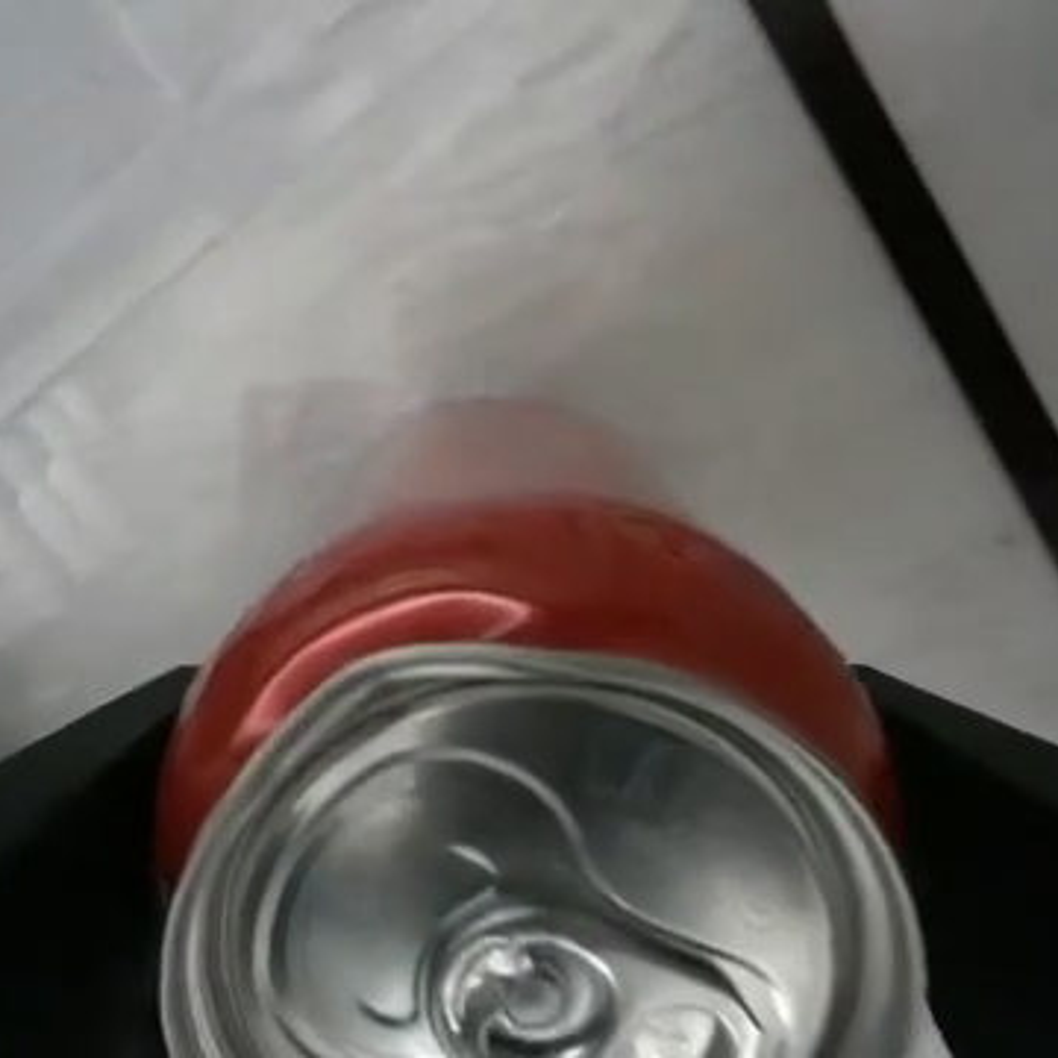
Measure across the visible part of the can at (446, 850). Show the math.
Real size ≈ 5.5 cm
Edges: (195, 850), (889, 850)
Apparent size = 889 - 195 = 694 px
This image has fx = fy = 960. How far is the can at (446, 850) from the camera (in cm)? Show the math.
Depth = focal length · real size / apparent size = 960 · 5.5 / 694 = 7.6 cm
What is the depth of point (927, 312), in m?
0.17
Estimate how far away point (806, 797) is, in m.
0.07
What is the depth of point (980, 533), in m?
0.18
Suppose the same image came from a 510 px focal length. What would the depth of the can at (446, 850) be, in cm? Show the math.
Depth = focal length · real size / apparent size = 510 · 5.5 / 694 = 4.0 cm
